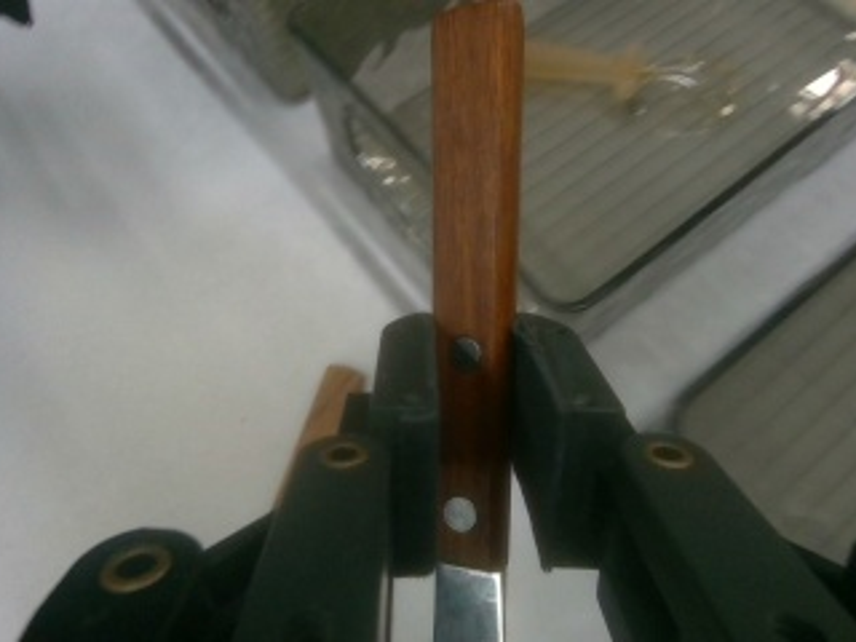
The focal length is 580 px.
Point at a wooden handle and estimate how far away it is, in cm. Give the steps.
Pixel: (480, 30)
Endpoints: (434, 284), (514, 284)
Size in the image = 514 − 434 = 80 px
Actual size ≈ 1.2 cm
Depth = focal length × actual size ÷ size in the image = 580 × 1.2 ÷ 80 = 8.7 cm
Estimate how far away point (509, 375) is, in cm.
9.0
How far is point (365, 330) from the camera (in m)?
0.247
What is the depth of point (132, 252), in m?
0.267
